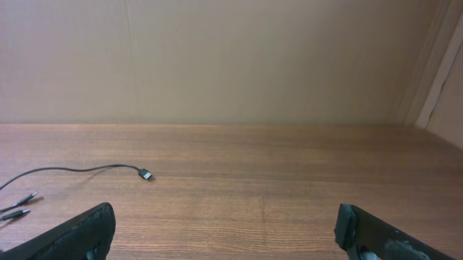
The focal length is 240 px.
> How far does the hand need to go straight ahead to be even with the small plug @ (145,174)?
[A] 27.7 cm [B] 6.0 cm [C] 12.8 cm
[A]
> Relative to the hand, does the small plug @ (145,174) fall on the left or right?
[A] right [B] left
[B]
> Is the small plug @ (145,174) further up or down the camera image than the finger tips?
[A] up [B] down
[A]
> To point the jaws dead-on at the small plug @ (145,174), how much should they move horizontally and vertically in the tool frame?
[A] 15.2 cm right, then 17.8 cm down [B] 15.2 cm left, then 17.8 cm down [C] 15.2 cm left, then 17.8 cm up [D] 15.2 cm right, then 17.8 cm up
[B]
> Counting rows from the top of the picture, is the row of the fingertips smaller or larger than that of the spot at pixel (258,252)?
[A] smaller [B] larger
[A]
